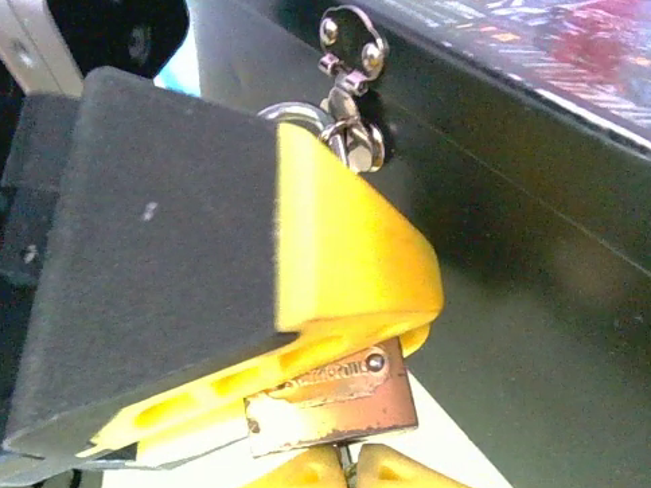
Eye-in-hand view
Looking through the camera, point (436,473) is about 7.7 cm away.
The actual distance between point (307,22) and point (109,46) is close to 4.7 cm.
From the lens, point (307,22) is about 12.5 cm away.
